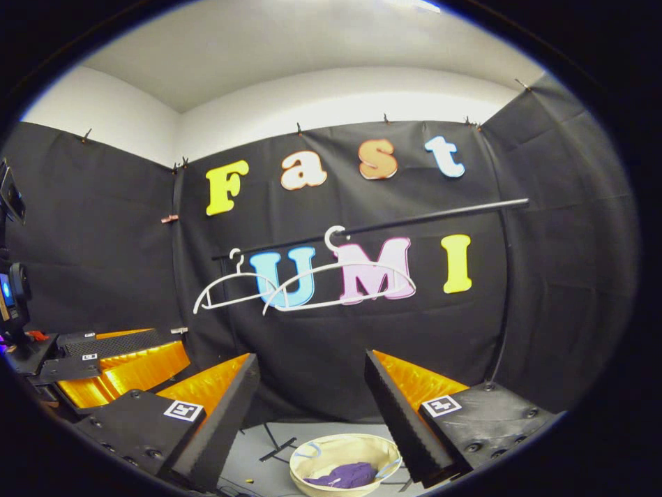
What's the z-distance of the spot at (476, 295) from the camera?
about 90.9 centimetres
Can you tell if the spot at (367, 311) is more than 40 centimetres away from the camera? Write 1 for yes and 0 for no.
1
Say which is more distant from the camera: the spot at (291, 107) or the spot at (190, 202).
the spot at (291, 107)
